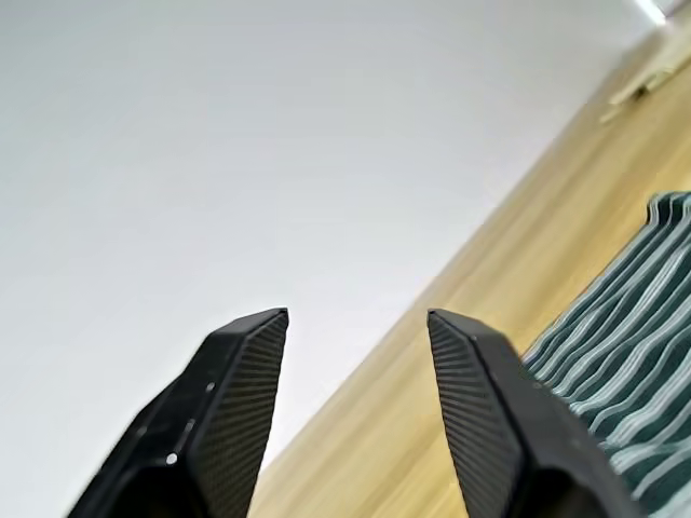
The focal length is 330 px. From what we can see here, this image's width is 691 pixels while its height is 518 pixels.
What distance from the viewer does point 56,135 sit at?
0.54m

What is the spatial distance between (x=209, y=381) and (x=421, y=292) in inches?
23.80

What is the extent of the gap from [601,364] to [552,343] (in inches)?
2.47

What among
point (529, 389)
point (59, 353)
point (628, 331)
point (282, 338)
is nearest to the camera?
point (529, 389)

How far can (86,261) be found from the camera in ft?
1.75

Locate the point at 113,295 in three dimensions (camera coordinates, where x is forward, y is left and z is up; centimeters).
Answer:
(54.1, 39.0, -2.6)

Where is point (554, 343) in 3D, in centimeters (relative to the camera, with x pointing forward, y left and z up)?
(30.0, -18.7, -5.9)

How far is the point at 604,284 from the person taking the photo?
301 millimetres

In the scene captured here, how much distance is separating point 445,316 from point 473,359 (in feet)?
0.07

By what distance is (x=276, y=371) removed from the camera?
9.1cm

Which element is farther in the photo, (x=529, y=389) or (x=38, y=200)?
(x=38, y=200)

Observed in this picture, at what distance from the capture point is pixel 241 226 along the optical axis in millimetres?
575

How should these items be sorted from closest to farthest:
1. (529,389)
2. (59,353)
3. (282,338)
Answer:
(529,389), (282,338), (59,353)

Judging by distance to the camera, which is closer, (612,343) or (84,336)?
(612,343)

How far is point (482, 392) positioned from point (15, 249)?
29.04 inches

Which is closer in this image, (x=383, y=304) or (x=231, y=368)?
(x=231, y=368)

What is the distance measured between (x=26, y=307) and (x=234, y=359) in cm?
67.4

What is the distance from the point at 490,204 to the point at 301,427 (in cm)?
57.5

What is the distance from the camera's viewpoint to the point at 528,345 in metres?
0.33

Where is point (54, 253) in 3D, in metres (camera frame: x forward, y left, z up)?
(0.531, 0.482, 0.043)

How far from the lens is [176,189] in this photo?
557 mm

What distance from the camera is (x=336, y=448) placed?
49.7 cm

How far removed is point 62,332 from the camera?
53.2cm
